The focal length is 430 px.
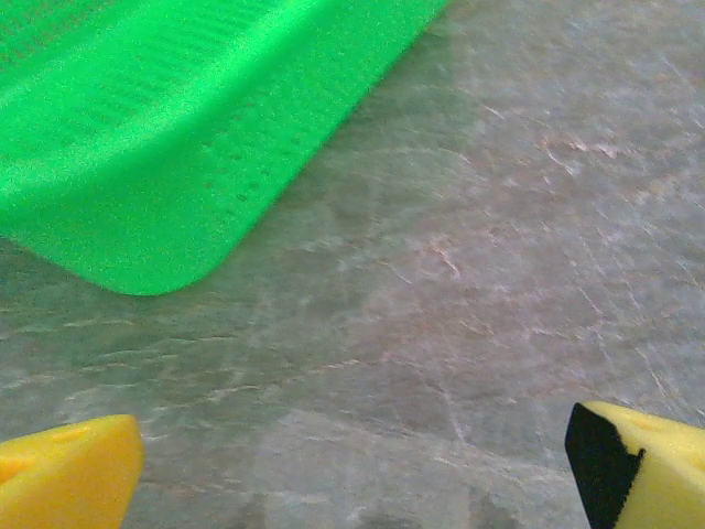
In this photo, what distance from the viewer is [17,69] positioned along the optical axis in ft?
0.835

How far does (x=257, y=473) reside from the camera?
0.142 m

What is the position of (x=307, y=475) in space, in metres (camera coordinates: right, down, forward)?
(-0.013, 0.068, 0.140)

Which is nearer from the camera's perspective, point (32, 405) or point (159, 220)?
point (159, 220)

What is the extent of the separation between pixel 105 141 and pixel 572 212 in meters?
0.186

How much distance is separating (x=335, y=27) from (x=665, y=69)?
21.5 cm

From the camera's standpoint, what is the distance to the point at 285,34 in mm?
114

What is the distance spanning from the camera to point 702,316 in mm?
163

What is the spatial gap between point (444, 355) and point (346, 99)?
13.0cm

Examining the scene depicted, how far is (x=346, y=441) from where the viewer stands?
146 millimetres

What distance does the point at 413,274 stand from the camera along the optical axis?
0.596ft

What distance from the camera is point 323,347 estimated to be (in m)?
0.166

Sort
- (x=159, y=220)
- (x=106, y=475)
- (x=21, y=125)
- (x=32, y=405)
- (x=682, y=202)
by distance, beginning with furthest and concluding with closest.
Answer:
1. (x=21, y=125)
2. (x=682, y=202)
3. (x=32, y=405)
4. (x=159, y=220)
5. (x=106, y=475)

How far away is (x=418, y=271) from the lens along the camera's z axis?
18.3 centimetres

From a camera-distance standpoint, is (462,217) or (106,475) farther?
(462,217)

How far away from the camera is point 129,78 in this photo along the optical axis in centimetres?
26.2

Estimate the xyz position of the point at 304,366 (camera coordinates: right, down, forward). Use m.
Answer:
(-0.016, 0.038, 0.162)

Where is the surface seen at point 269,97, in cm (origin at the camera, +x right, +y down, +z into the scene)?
(-2.6, -5.6, 14.3)

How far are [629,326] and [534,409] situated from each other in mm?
52

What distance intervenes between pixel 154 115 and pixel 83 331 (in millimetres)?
120

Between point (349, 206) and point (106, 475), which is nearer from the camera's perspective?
point (106, 475)

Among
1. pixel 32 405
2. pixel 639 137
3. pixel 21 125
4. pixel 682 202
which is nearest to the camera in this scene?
pixel 32 405

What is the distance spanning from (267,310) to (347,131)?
0.374ft
